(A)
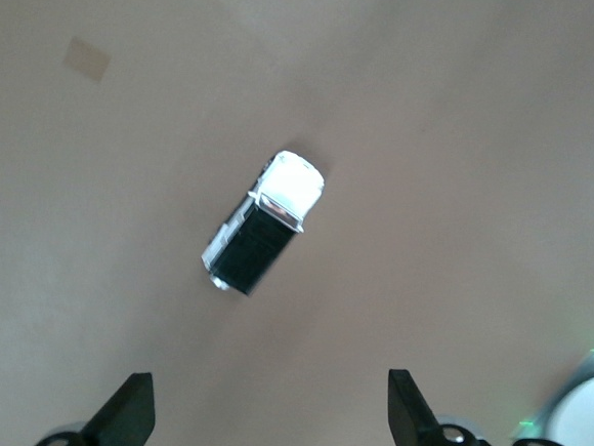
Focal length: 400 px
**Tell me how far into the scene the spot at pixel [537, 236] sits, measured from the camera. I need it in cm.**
43.5

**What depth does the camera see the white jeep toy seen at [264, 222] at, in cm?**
33.8

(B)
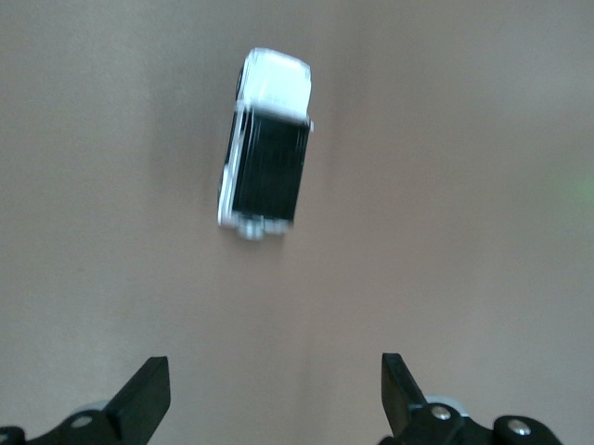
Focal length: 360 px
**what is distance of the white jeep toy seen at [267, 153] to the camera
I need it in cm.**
23.4

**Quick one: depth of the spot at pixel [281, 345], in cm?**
30.0

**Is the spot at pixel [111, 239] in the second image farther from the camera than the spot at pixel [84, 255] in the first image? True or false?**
false

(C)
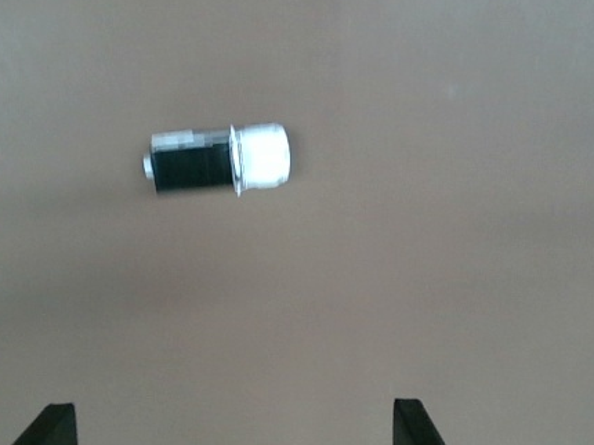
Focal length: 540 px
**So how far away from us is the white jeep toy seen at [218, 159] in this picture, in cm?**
48.4

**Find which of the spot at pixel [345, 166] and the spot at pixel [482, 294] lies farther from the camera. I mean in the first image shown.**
spot at pixel [482, 294]

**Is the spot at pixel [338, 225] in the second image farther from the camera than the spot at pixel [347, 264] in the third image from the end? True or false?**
false

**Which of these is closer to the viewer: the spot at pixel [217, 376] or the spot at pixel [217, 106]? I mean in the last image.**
spot at pixel [217, 106]

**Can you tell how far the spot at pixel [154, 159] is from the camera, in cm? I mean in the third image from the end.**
34.3

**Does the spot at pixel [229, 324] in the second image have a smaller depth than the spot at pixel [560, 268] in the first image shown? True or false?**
true

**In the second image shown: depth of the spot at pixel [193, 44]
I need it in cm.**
25.8

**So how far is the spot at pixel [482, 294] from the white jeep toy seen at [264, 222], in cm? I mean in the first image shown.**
27.3

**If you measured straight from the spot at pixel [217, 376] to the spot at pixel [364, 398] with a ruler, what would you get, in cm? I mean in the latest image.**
16.5

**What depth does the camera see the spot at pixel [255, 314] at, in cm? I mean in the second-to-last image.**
29.0

